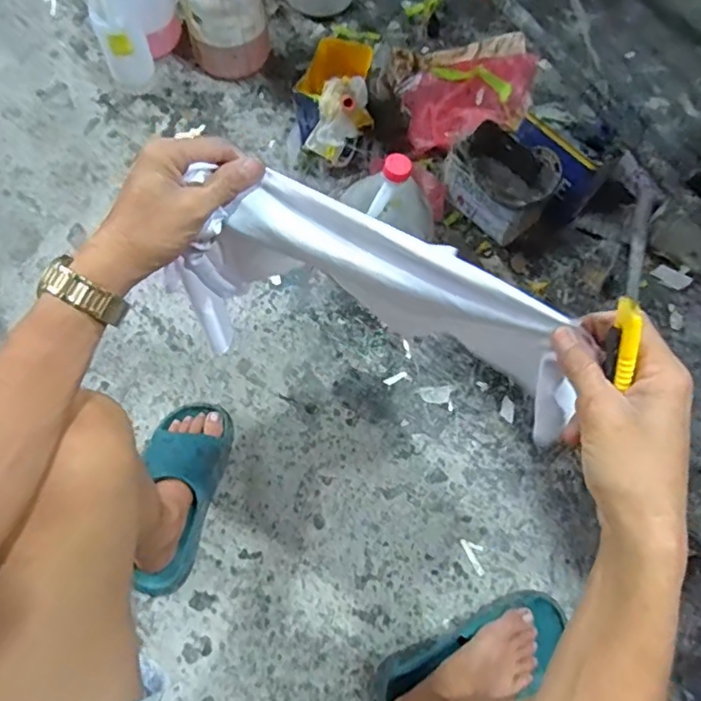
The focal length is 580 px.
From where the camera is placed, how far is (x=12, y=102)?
3.644 ft

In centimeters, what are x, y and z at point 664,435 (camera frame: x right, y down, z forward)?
(16.6, 4.5, 30.7)

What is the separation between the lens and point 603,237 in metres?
1.048

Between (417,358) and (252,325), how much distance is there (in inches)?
11.10

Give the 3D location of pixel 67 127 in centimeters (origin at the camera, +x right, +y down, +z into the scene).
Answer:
(-53.0, -41.7, 108.6)

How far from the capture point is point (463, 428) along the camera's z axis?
3.002 ft

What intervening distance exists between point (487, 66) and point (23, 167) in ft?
2.864

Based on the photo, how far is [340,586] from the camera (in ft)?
2.687

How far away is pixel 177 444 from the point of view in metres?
0.820

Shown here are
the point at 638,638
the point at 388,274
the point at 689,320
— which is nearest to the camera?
the point at 638,638

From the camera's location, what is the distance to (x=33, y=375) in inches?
13.97

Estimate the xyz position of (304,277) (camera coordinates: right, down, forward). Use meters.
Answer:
(-0.079, -0.126, 0.997)

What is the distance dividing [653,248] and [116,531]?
3.250 feet

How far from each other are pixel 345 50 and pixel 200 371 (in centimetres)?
63.3

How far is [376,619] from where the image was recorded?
80.5 centimetres

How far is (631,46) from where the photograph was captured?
1246 mm

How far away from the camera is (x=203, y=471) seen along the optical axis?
0.805 metres

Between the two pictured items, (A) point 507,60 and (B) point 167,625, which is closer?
(B) point 167,625

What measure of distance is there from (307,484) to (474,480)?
0.833 feet

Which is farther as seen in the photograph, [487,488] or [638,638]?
[487,488]

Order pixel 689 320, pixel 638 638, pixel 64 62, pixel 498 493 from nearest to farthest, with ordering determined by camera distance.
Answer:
1. pixel 638 638
2. pixel 498 493
3. pixel 689 320
4. pixel 64 62

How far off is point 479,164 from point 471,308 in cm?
76.5
